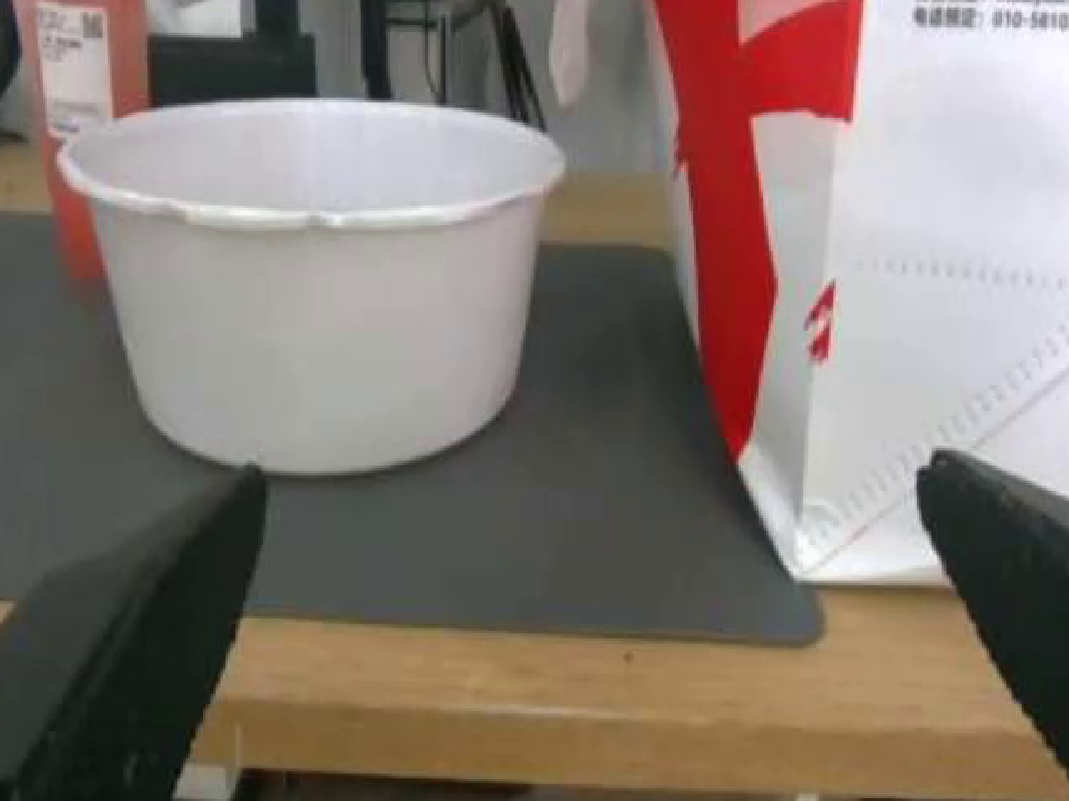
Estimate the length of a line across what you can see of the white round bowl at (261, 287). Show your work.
Real span: about 17.9 cm
Opposite edges: (109, 287), (532, 287)
Span in pixels = 532 - 109 = 423 px
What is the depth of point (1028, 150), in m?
0.263
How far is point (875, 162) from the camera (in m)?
0.272
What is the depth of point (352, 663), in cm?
26.1
